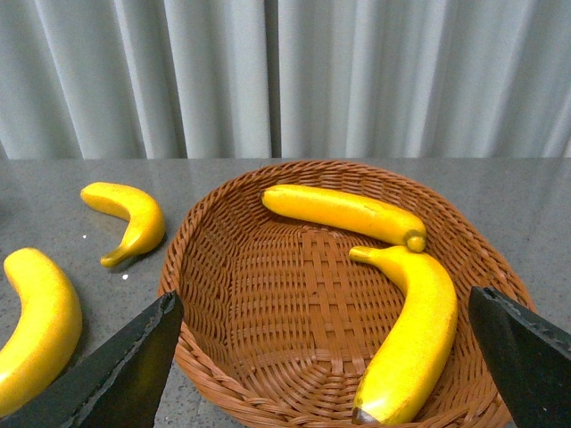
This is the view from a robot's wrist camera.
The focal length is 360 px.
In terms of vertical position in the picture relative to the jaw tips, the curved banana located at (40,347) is further down.
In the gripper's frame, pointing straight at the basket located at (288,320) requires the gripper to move down.
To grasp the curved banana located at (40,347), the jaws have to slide left.
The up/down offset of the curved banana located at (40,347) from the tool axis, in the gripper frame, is 12.5 cm down.
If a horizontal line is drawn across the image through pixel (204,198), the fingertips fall below it.
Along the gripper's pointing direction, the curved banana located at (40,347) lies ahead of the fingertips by 8.6 cm.
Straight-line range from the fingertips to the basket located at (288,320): 19.9 cm.
